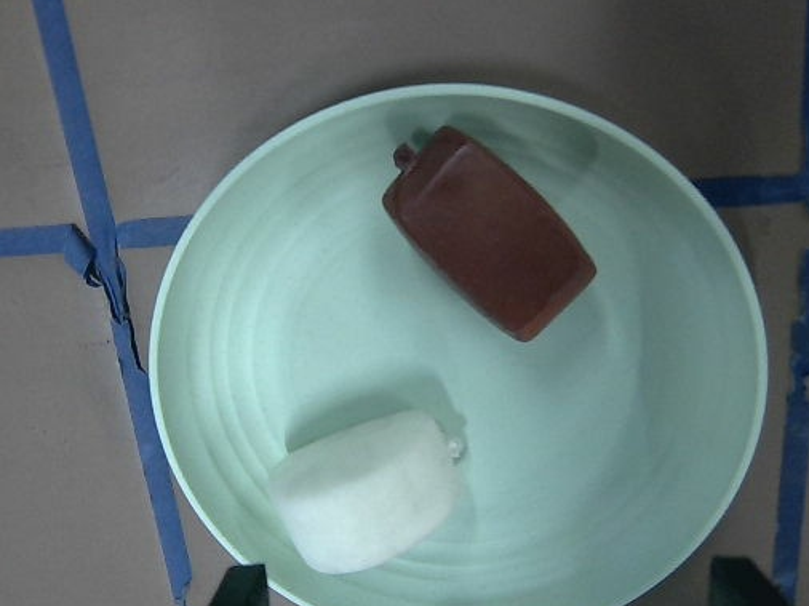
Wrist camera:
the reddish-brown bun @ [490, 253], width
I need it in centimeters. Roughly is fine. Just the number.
3

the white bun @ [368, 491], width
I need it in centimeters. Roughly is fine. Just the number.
6

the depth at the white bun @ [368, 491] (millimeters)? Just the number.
231

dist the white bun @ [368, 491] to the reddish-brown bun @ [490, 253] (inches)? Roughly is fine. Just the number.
3

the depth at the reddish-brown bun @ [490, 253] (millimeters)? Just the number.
208

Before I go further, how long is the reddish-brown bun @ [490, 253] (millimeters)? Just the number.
65

